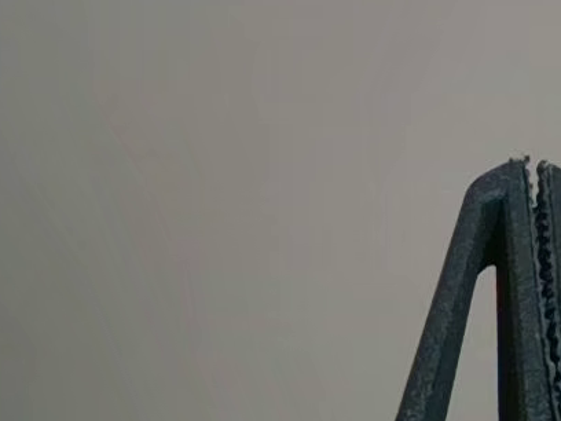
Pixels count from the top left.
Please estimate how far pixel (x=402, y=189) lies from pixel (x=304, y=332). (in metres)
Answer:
About 0.166 m
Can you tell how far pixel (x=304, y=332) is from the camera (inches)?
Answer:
About 29.5 in
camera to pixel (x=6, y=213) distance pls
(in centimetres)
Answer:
About 71.3 cm
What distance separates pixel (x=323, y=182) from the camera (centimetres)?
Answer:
About 66.1 cm
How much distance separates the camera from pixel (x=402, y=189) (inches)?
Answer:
About 25.8 in
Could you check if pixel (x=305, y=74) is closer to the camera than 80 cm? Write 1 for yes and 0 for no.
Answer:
1
